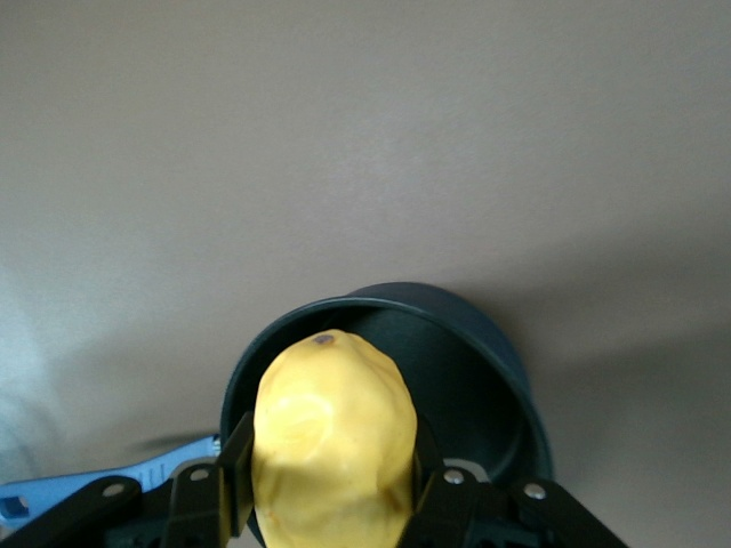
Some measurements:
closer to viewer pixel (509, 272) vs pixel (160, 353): Pixel (509, 272).
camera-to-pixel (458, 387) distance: 27.4 cm.
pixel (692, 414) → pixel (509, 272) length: 12.6 cm.
